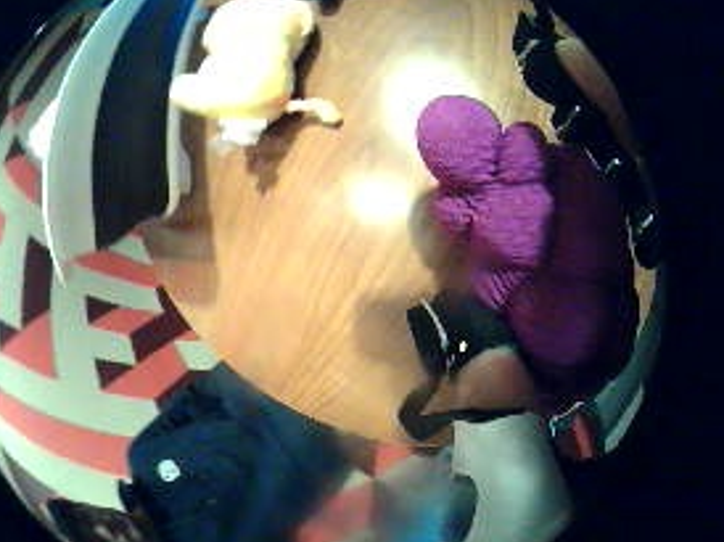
If I drew a straight line from the point at (162,159) to the point at (149,308), how long would it be? Report lengths in m.
1.578 metres
What's the distance to the point at (379,411) from the camera position? Report lengths in m.
0.136 metres
what's the real distance the point at (379,411) to the point at (247,191)
Report lengths in m.
0.185 metres
What is the distance between the camera and the point at (373,231)? Report lengths in m.
0.104 metres
What is the distance between the camera and the point at (247,191)? Report lengths in m.
0.119 metres
